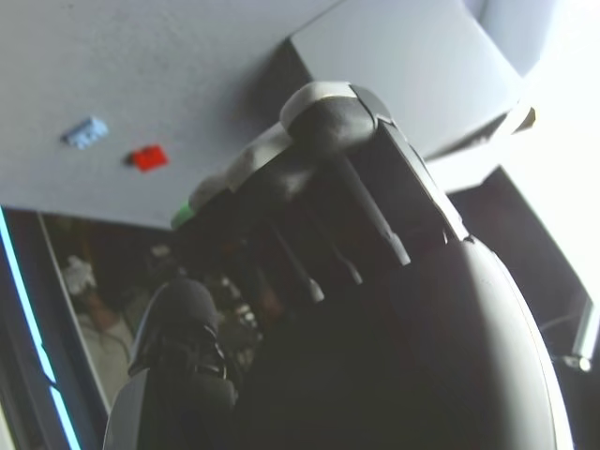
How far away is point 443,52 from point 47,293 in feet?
2.278

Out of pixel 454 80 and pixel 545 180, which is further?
pixel 545 180

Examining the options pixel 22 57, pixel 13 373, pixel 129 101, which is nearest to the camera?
pixel 22 57

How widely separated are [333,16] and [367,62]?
0.060 metres

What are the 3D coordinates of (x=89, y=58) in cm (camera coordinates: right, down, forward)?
(-17.5, -13.7, 22.8)

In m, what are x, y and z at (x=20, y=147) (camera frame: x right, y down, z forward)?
(-0.271, -0.082, 0.270)

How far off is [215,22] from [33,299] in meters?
0.548

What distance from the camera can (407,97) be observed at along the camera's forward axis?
0.261 m

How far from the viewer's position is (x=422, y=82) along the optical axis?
0.852 ft

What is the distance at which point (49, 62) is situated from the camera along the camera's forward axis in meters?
0.216

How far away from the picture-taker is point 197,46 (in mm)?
261

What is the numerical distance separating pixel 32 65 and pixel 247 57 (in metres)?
0.167

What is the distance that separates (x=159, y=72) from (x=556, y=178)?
592 millimetres

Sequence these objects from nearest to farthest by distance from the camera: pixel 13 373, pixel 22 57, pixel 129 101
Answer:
1. pixel 22 57
2. pixel 129 101
3. pixel 13 373

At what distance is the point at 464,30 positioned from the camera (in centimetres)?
25.6

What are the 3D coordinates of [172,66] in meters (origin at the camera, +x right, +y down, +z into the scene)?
(-0.130, -0.151, 0.267)

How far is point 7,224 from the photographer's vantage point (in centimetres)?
52.7

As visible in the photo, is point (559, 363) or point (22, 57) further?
point (559, 363)

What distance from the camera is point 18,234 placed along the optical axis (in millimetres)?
537

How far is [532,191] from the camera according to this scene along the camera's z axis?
548 millimetres

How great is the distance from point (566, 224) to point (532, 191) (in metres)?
0.077

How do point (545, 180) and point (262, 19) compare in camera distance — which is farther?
point (545, 180)

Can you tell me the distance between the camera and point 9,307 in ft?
1.527
